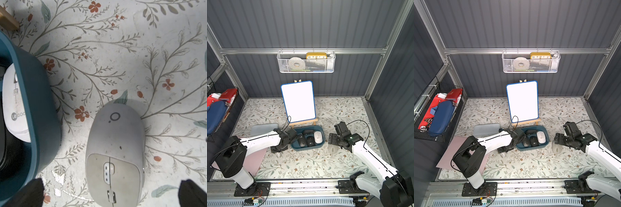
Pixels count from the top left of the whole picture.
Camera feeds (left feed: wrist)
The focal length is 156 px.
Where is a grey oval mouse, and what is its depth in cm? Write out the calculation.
Location: (116, 154)
Opposite edges: (85, 156), (144, 158)
Apparent span = √((144 − 85)² + (158 − 156)²) = 59 px
Real span ≈ 6.1 cm
Depth = focal length × real span / apparent span = 156 × 6.1 / 59 = 16.1 cm
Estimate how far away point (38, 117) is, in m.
0.150
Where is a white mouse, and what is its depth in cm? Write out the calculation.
Location: (15, 107)
Opposite edges: (5, 71), (19, 139)
Apparent span = √((19 − 5)² + (139 − 71)²) = 69 px
Real span ≈ 7.9 cm
Depth = focal length × real span / apparent span = 156 × 7.9 / 69 = 17.9 cm
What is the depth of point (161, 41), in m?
0.180
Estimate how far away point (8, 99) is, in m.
0.182
